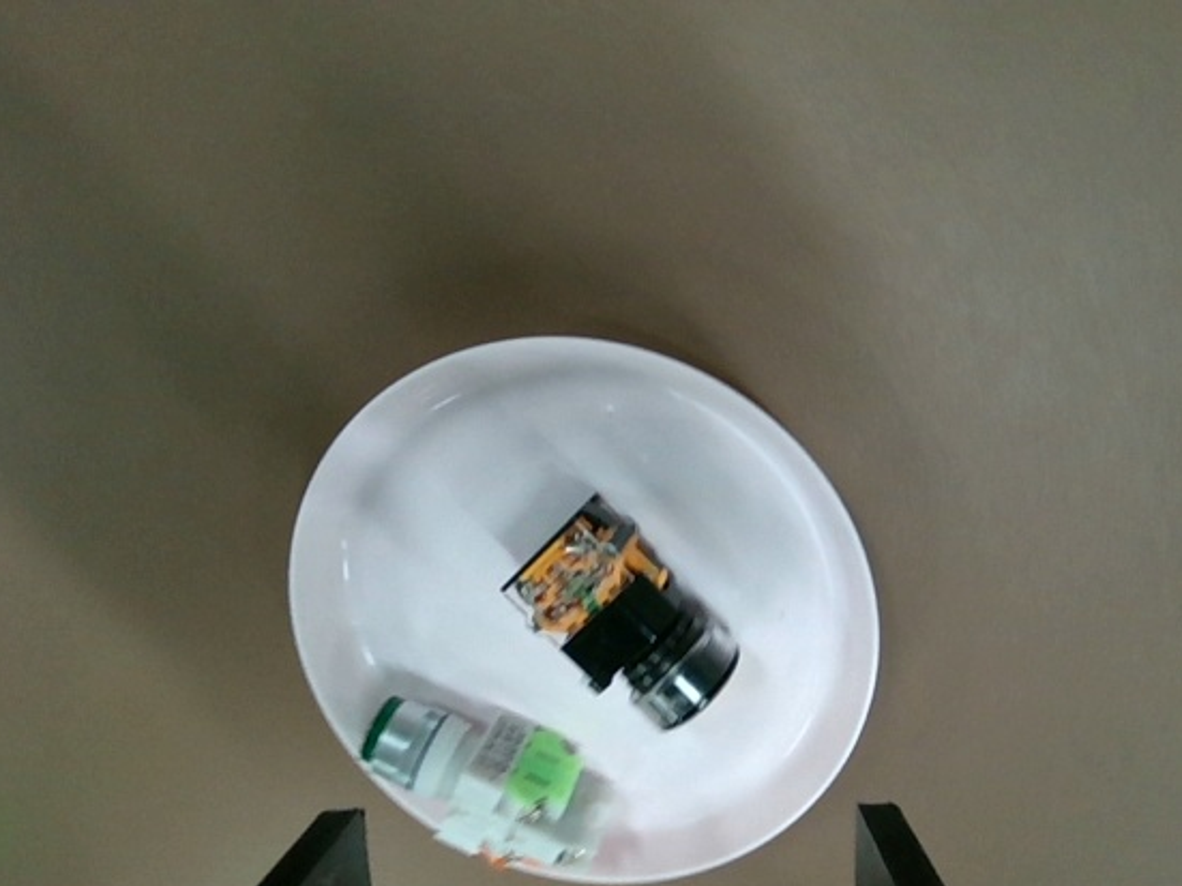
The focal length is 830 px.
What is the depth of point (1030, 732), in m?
0.264
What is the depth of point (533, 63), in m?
0.221
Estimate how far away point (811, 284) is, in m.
0.230
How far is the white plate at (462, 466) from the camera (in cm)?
25.4
